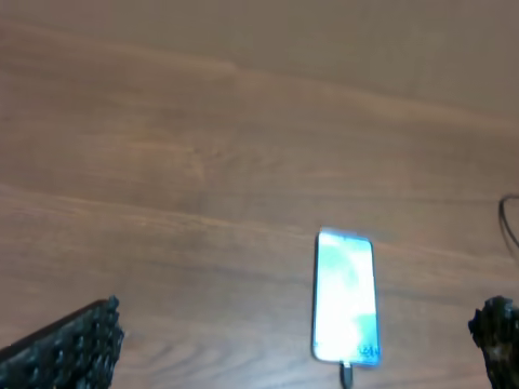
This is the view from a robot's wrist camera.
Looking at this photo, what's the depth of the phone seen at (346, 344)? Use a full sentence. Relative to the camera, the phone seen at (346, 344) sits at a depth of 38.3 centimetres.
